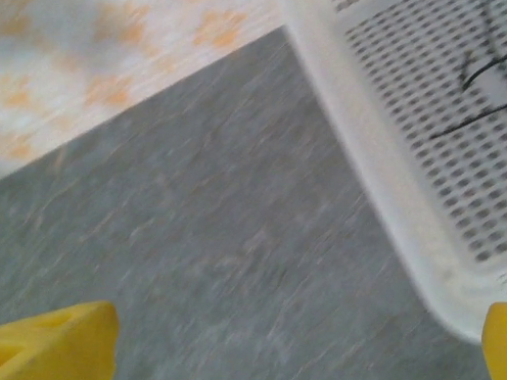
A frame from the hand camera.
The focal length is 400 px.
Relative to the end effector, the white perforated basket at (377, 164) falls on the right.
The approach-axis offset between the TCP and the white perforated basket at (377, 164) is 16 cm.
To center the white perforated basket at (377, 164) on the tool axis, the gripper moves 5 cm to the right and 3 cm down.
